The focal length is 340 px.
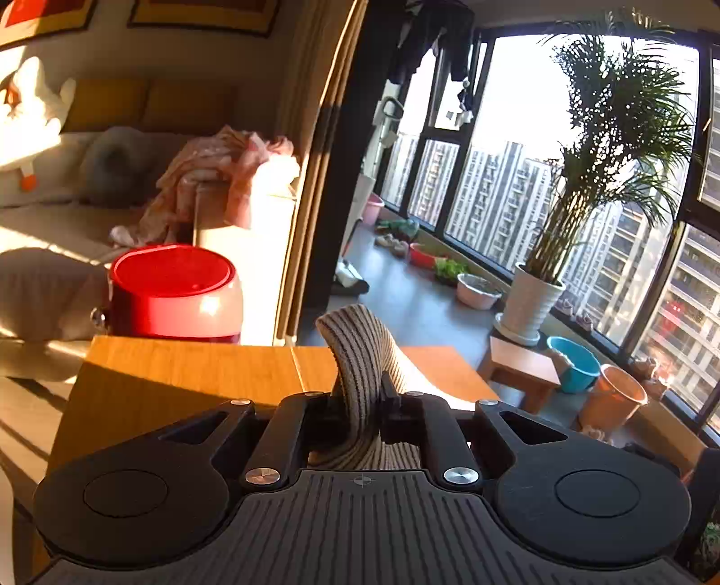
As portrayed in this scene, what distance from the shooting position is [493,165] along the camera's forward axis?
245.6 cm

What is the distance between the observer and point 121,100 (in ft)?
3.078

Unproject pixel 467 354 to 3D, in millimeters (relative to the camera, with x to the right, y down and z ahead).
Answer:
(543, 292, 1647)

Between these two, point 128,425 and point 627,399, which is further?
point 627,399

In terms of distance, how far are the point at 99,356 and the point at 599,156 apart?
2.119 meters

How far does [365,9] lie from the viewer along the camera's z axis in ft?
2.392

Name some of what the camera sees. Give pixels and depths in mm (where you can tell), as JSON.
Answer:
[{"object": "potted palm", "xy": [531, 306], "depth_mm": 1703}, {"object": "small wooden stool", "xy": [522, 365], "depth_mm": 1177}, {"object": "red pot", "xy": [171, 288], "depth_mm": 434}, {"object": "sofa", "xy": [54, 216]}]

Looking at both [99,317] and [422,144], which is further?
[422,144]

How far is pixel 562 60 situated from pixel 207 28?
1956mm

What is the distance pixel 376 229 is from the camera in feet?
11.194

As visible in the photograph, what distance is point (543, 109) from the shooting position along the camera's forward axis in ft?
6.321

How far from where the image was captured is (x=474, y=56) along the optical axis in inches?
89.31

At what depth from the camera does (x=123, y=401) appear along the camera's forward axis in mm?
264

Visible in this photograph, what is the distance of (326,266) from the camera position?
1471mm

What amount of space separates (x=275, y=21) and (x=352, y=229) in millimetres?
1169

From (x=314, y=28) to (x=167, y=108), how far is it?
0.700 meters

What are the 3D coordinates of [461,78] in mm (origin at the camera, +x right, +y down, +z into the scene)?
(795, -1750, 2188)

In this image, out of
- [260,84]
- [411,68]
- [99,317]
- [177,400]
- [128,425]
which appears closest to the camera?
[128,425]
